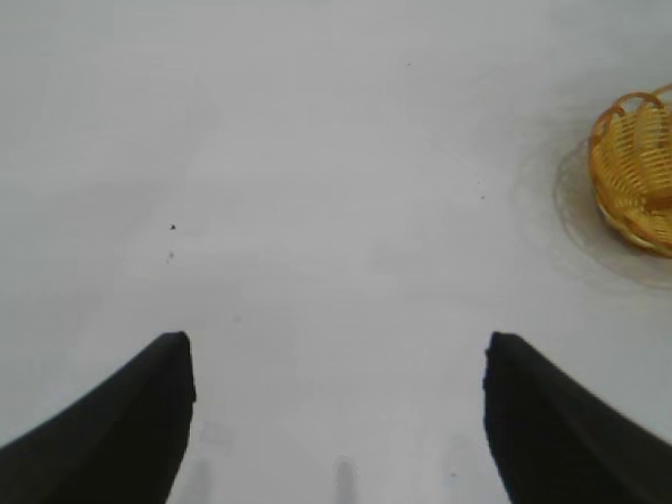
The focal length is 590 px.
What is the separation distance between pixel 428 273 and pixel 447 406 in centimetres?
7.8

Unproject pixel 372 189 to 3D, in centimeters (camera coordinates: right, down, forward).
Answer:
(2.3, -4.0, 37.5)

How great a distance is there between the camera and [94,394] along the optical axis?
0.094 metres

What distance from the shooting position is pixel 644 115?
0.360 meters

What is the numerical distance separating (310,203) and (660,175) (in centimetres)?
21.5

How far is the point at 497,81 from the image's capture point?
0.420 metres

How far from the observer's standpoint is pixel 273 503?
290mm

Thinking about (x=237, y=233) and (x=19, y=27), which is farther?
(x=19, y=27)

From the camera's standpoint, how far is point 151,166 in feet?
1.243

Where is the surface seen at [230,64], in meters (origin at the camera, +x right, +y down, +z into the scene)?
(-0.076, -0.135, 0.421)

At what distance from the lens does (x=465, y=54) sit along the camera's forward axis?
0.431 meters

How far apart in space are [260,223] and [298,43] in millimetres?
154

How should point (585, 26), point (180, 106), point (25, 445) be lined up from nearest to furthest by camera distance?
1. point (25, 445)
2. point (180, 106)
3. point (585, 26)

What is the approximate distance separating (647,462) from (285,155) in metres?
0.331

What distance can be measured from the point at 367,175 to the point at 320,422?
158mm

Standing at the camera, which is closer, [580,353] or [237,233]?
[580,353]

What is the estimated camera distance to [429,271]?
34.8 cm

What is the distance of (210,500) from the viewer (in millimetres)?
290

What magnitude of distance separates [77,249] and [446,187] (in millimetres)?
229

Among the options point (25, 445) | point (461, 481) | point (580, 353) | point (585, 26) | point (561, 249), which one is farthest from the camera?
point (585, 26)

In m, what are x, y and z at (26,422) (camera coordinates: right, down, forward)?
(-0.158, 0.087, 0.305)

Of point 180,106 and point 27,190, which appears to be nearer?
point 27,190

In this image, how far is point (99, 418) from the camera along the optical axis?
8.7 cm
